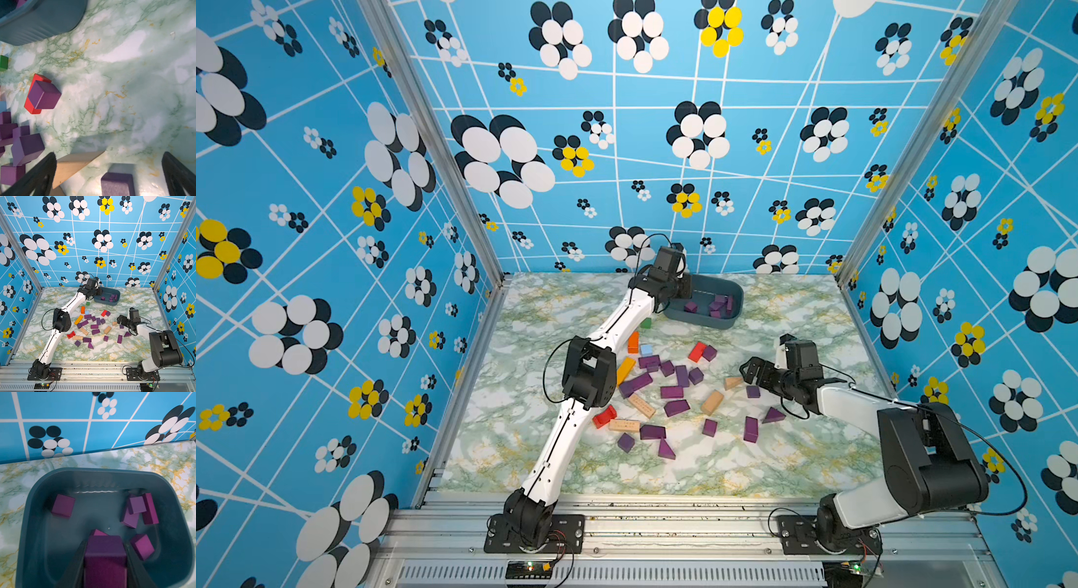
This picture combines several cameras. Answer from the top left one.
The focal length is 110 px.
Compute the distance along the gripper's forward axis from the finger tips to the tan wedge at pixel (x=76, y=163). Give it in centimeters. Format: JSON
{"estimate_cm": 0.9}
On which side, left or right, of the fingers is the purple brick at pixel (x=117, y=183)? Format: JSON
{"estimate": "right"}
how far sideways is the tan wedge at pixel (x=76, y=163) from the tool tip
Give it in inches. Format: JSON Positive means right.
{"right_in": -1.2}
